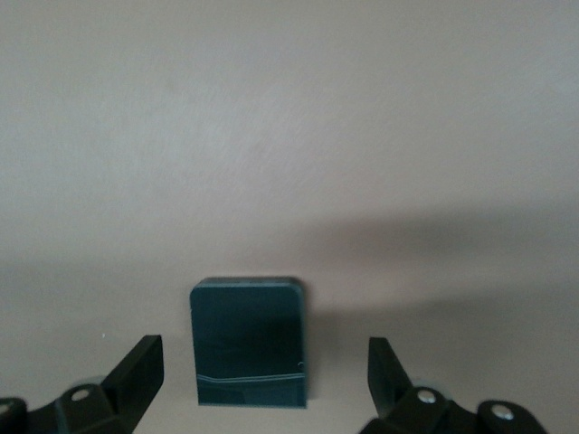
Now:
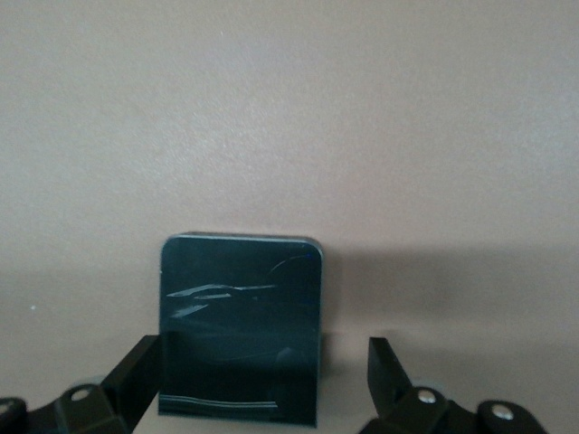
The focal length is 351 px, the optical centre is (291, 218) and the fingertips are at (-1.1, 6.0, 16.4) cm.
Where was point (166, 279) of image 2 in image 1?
[196, 322]
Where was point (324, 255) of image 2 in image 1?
[304, 291]
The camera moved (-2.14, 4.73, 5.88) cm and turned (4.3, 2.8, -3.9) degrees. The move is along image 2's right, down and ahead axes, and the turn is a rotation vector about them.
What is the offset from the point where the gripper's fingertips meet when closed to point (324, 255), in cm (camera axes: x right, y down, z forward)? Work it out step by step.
In image 1: (304, 291)
Lens distortion: small
Without the rotation = (304, 291) rotated by (-4.3, -2.8, 3.9) degrees = (281, 319)
Shift in y = 319 - 255 = 64 px
Pixels from centre = 319 - 218 = 101 px
Depth = (focal length * move down - pixels from centre * move ahead) / shift = (351 * 4.73 - 101 * 5.88) / 64 = (1660.23 - 593.88) / 64 = 1066.35 / 64 = 16.7 cm
Right of the camera = (x - centre x) * depth / focal length = (324 - 291) * 16.7 / 351 = 1.6 cm
Down from the camera = (y - centre y) * depth / focal length = (255 - 218) * 16.7 / 351 = 1.8 cm
Offset = (right, down, depth) - fingertips = (1.6, 1.8, 16.7) - (-1.1, 6.0, 16.4) = (2.7, -4.2, 0.3) cm
Between the fingers? no
